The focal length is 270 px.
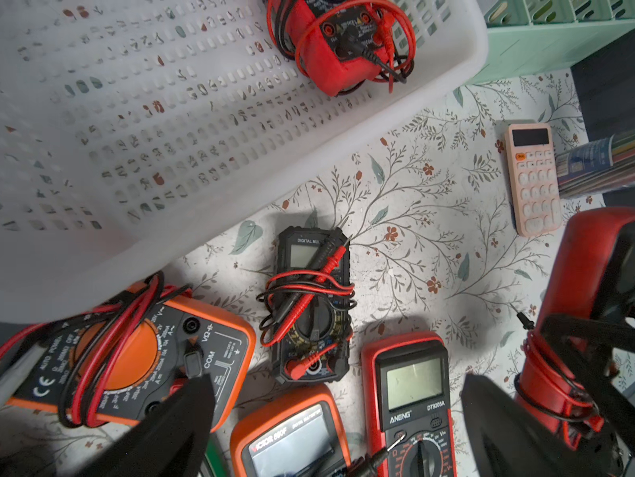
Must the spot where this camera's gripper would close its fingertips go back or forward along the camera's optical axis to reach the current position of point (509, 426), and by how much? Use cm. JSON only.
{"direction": "back", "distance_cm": 2.6}

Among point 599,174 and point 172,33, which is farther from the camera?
point 599,174

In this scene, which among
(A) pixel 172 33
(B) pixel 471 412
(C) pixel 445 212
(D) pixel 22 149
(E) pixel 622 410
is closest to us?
(B) pixel 471 412

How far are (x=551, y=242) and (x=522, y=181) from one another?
3.90 inches

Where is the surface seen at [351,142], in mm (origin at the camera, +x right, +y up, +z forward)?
(21, 53, 158)

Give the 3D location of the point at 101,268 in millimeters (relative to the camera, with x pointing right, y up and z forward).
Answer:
(-94, -12, 123)

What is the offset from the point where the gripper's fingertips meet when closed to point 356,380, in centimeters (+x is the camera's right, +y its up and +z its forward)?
(3.3, -7.9, 16.4)

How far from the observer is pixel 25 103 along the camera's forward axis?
20.5 cm

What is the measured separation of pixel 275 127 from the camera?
0.251 meters

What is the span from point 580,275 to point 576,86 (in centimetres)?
46.7

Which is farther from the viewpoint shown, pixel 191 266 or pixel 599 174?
pixel 599 174

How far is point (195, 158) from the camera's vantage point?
229 mm

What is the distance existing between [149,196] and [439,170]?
0.964 feet

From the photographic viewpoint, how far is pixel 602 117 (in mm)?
426

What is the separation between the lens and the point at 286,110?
0.257 m

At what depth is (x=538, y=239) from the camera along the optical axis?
34.8 centimetres

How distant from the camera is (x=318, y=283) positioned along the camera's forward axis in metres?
0.212

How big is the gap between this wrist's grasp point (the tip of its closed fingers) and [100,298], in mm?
105

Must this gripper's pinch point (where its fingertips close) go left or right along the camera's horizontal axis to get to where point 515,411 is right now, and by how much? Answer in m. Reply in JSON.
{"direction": "right", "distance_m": 0.049}

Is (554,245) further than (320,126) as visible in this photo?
Yes

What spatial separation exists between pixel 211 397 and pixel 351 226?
0.194 m

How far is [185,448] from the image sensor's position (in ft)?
0.279

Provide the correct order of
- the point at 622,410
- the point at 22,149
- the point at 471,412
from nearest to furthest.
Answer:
the point at 471,412 → the point at 622,410 → the point at 22,149

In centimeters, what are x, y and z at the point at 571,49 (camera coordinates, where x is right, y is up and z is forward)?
(33.1, 23.0, 32.5)

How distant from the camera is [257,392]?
0.232 m

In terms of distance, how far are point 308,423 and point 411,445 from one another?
106mm

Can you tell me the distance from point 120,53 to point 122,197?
0.355 feet
